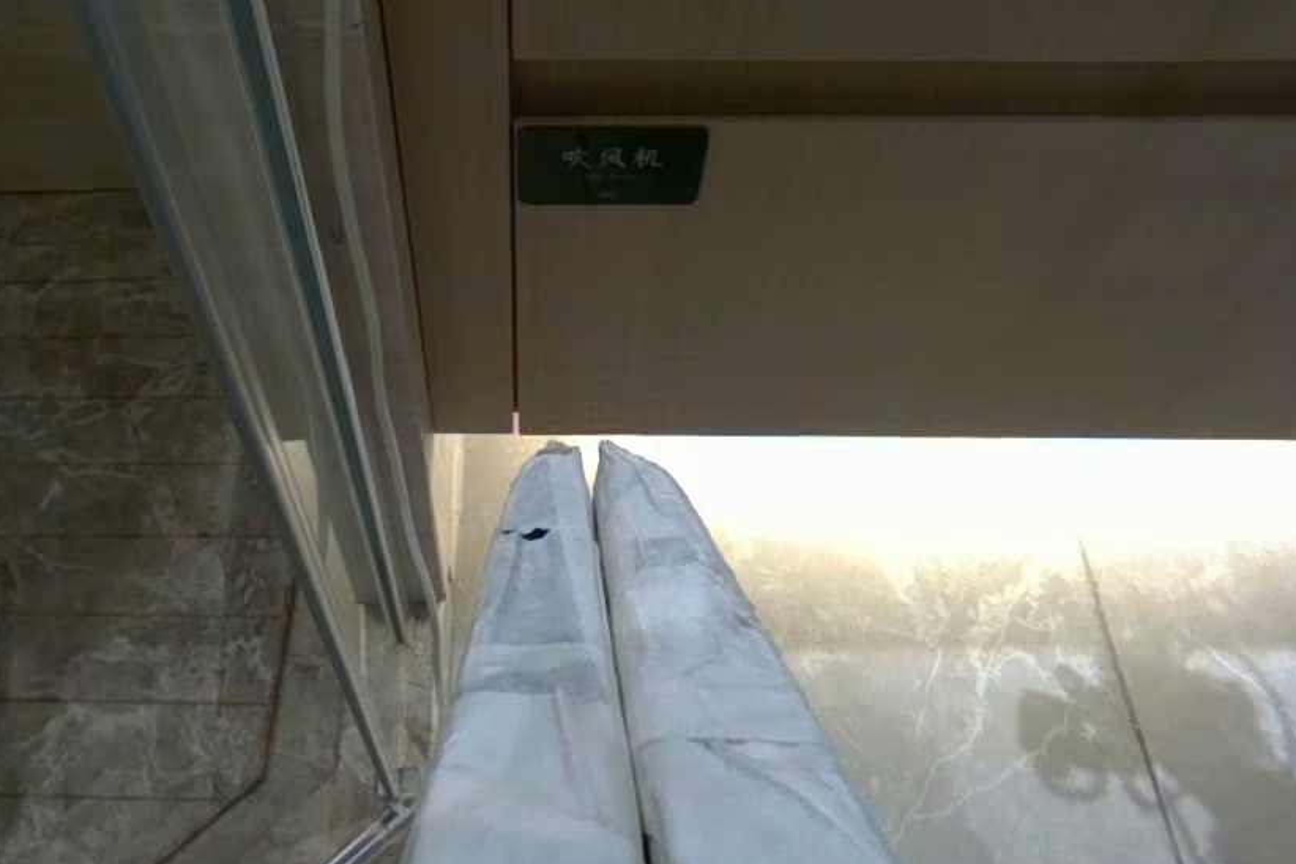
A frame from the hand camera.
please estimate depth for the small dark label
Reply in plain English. Roughly 51.2cm.
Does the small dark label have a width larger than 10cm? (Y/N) N.
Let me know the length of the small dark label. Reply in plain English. Looks like 9.2cm.
